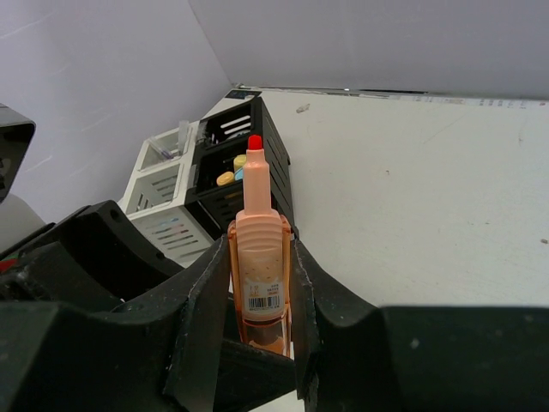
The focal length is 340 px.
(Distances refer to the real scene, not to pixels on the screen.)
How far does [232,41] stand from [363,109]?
0.385 m

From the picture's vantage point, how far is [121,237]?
0.161 meters

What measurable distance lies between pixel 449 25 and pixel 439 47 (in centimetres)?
3.8

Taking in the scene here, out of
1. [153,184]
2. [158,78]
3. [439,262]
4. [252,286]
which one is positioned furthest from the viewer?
[158,78]

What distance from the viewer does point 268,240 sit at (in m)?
0.136

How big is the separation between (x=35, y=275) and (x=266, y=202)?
83 millimetres

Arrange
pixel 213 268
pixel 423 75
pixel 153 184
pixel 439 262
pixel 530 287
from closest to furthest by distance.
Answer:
pixel 213 268 → pixel 530 287 → pixel 439 262 → pixel 153 184 → pixel 423 75

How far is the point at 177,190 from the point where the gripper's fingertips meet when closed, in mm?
310

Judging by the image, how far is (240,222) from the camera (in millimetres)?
134

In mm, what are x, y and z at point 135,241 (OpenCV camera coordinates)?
(-70, 15, 168)

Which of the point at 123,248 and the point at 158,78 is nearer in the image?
the point at 123,248

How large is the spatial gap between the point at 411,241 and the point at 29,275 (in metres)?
0.393

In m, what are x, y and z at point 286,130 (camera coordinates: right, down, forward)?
(0.024, -0.157, 0.659)

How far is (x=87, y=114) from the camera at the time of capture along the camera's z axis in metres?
0.678

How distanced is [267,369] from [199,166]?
34.0 centimetres

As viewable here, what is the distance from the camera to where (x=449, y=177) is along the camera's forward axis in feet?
1.480

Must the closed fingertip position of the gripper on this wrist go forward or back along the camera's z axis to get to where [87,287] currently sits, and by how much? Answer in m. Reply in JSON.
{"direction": "back", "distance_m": 0.025}

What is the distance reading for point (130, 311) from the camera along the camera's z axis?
0.236 feet

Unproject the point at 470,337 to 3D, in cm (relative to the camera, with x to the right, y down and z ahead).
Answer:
(1.9, 1.2, 3.3)

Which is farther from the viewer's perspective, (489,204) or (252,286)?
(489,204)

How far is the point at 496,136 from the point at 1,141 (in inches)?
21.24

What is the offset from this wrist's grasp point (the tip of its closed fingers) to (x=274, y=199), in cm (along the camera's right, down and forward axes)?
(0.6, -3.1, 27.6)

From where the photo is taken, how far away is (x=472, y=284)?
0.354 m

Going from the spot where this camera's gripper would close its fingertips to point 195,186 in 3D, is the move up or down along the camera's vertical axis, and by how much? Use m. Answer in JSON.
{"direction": "up", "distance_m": 0.047}

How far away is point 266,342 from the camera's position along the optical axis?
151 millimetres

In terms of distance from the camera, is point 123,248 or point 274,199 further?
point 274,199

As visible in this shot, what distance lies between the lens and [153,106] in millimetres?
775
